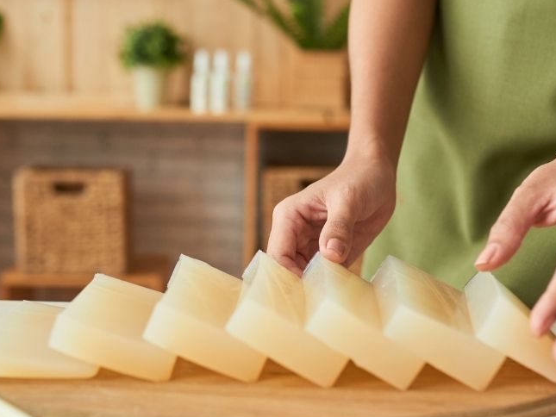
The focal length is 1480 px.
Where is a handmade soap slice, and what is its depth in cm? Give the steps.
Pixel: (353, 322)
Endpoints: (307, 267), (407, 386)
Apparent span = √((407 − 307)² + (386 − 267)²) = 155 px
Actual span ≈ 7.8 cm
Depth = focal length × actual span / apparent span = 1480 × 7.8 / 155 = 74.5 cm
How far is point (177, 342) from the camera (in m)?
0.744
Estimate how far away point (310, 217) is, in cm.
89.4
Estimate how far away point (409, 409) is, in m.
0.723
